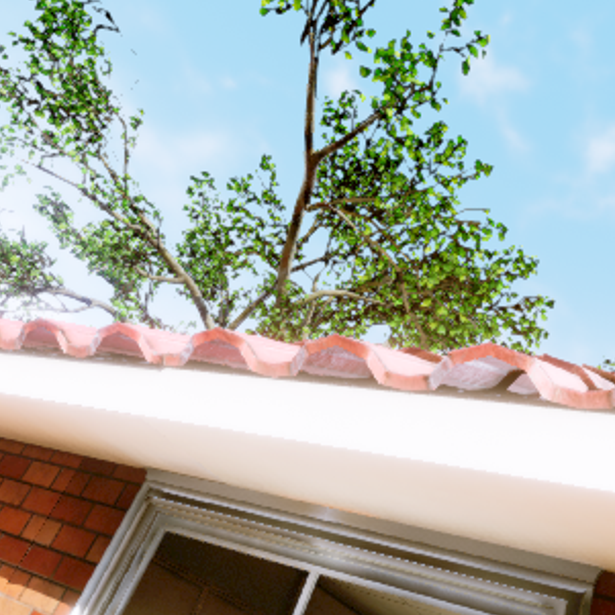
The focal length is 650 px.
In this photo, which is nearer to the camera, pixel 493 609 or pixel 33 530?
pixel 493 609

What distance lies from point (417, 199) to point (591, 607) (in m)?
9.88

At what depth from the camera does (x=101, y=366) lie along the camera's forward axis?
267 centimetres

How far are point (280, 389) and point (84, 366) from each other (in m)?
1.00

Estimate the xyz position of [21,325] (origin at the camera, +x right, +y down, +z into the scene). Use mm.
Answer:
(-1329, 113, 3297)

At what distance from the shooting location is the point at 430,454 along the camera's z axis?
1.68 meters

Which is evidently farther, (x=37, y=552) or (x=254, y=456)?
(x=37, y=552)

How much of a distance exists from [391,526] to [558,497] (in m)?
0.86

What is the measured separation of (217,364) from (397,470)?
108 cm

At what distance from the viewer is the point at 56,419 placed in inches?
115

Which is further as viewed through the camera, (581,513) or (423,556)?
(423,556)

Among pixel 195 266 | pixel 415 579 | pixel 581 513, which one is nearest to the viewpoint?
pixel 581 513

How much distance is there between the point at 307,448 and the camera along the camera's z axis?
6.43 ft

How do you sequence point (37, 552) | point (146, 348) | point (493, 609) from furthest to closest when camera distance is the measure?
point (37, 552) > point (146, 348) > point (493, 609)

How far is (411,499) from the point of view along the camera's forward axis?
1973mm

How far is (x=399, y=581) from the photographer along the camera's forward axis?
218 centimetres

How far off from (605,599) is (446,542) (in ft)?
1.76

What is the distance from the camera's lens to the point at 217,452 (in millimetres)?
2382

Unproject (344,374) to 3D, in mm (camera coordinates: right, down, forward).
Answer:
(147, 262, 2410)

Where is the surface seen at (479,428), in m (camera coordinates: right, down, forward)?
(0.46, 0.32, 1.66)

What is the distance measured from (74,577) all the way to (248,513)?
0.87m

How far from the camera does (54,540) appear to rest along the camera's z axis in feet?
10.2

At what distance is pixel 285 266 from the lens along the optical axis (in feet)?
50.5
